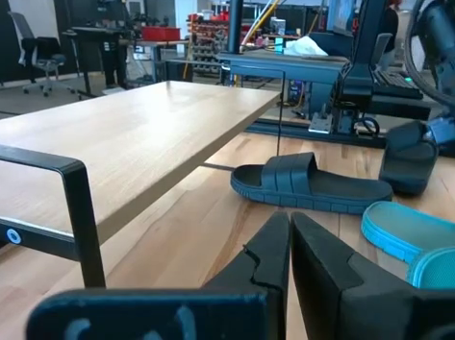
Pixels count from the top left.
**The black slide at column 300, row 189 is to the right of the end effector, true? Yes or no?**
yes

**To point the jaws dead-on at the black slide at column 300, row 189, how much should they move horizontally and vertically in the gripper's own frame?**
right 4.0 centimeters, down 10.8 centimeters

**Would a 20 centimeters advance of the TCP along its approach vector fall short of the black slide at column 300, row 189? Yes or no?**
yes

